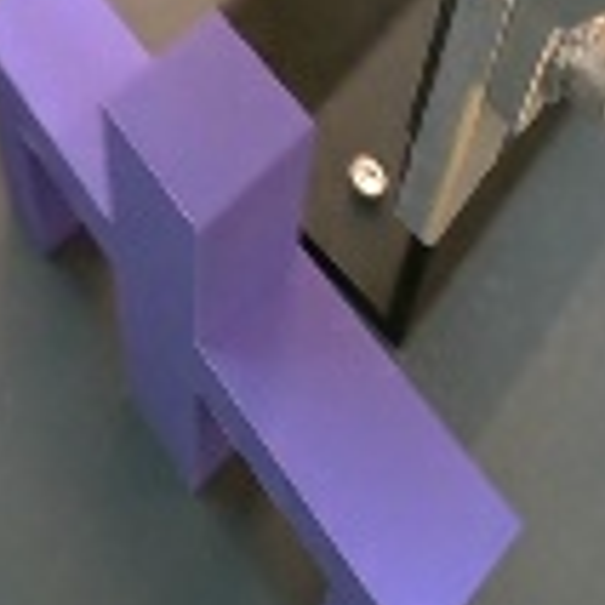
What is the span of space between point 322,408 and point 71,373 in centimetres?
9.8

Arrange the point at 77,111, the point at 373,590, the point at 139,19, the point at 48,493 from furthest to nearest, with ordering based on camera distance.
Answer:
the point at 139,19 → the point at 48,493 → the point at 77,111 → the point at 373,590

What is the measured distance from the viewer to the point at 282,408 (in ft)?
0.619

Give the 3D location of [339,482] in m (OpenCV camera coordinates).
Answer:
(0.007, 0.026, 0.184)

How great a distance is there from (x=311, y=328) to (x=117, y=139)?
0.052m

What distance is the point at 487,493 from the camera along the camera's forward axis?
0.614ft

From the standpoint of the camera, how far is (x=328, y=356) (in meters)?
0.194

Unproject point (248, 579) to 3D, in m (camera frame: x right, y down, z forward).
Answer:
(-0.015, 0.054, 0.244)

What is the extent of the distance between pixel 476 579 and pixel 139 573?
0.097 m

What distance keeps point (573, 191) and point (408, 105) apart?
0.185ft

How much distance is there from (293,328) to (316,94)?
11.0 cm

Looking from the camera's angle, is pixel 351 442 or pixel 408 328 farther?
pixel 408 328

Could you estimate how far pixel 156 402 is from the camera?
0.238 meters

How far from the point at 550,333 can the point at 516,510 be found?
0.044 meters

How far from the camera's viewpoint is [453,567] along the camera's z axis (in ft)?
0.594

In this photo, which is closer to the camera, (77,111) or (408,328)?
(77,111)

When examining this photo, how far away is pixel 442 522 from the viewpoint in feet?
0.603

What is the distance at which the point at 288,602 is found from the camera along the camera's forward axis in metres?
0.243

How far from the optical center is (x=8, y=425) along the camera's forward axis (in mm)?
250

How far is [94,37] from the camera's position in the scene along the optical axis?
0.219m

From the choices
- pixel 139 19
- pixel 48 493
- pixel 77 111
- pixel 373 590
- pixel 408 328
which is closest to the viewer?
pixel 373 590

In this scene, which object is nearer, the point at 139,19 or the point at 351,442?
the point at 351,442

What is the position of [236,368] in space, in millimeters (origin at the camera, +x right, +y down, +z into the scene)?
(-14, 10, 191)
